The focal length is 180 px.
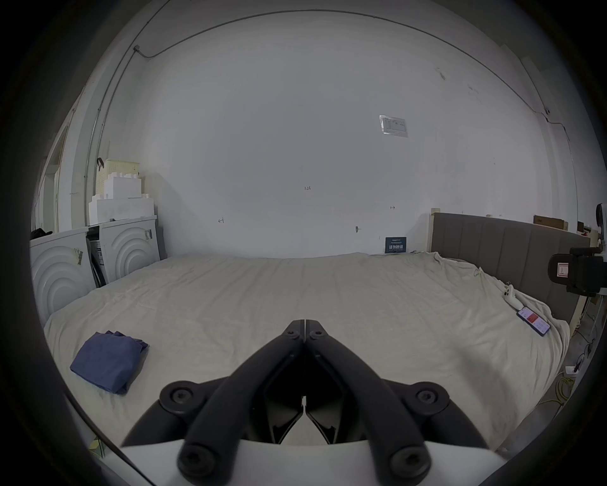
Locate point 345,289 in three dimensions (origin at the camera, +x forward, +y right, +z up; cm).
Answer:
(67.5, 16.0, -17.9)

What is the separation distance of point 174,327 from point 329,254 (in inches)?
40.87

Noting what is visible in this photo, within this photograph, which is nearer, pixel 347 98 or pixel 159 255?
pixel 347 98

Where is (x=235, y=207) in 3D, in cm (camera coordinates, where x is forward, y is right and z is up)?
(121.8, -50.0, 25.8)

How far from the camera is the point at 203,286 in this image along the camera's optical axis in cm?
69.1

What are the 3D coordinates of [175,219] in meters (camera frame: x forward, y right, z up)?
(1.248, -1.075, 0.204)

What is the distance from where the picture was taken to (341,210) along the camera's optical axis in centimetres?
119.9

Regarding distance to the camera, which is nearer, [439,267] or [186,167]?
[439,267]

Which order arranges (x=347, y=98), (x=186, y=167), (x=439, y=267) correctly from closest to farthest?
(x=439, y=267) → (x=347, y=98) → (x=186, y=167)

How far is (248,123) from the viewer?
109.5cm

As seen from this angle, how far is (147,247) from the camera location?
1.034m

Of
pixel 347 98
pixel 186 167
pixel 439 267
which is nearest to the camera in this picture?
pixel 439 267

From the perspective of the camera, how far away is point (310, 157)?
113.7 centimetres

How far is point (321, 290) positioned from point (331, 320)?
0.194 metres

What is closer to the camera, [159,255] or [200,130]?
[200,130]

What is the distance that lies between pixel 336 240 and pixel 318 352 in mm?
1182

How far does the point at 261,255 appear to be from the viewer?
1273 millimetres

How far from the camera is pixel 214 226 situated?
124.8 centimetres

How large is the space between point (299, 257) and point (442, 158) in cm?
143.3

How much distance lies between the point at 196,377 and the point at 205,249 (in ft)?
3.910

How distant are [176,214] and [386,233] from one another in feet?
5.485

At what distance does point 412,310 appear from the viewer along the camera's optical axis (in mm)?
483

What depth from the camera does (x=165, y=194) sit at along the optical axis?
1211mm
